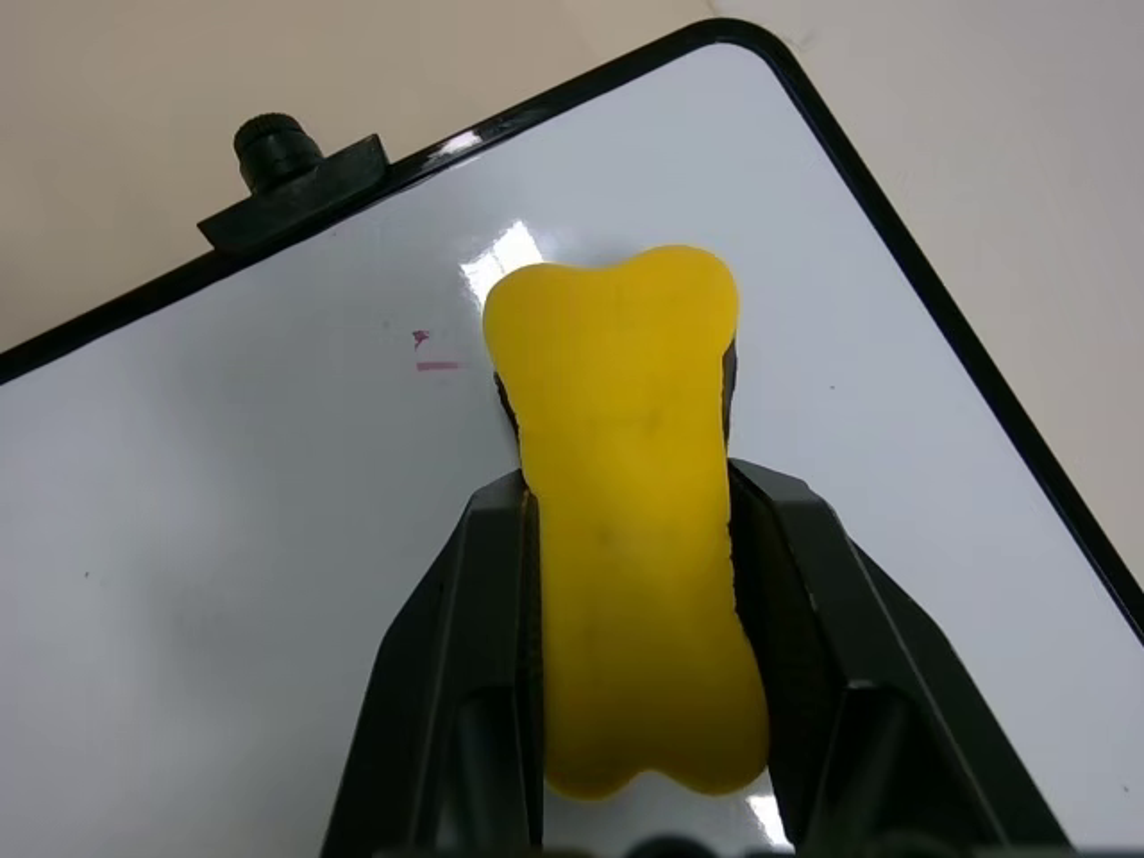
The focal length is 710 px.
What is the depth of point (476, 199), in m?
0.119
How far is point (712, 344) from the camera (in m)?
0.093
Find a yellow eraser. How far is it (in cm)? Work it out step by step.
Position in the image: (628, 537)
Edges: (608, 267), (644, 773)
Apparent size = sqrt((644 - 608)^2 + (773 - 267)^2) = 507 px
Physical size ≈ 6.2 cm
Distance from the camera = focal length * physical size / apparent size = 710 * 6.2 / 507 = 8.7 cm
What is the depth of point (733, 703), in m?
0.077
